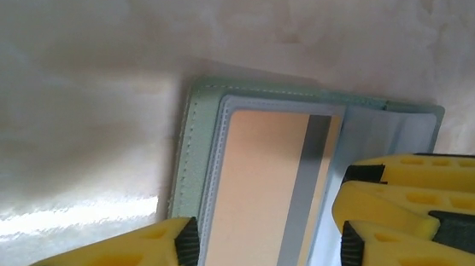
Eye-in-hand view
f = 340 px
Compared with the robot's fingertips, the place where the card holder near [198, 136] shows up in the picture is higher.
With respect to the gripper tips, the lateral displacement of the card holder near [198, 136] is 26mm left.
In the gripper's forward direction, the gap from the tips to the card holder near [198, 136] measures 34mm.
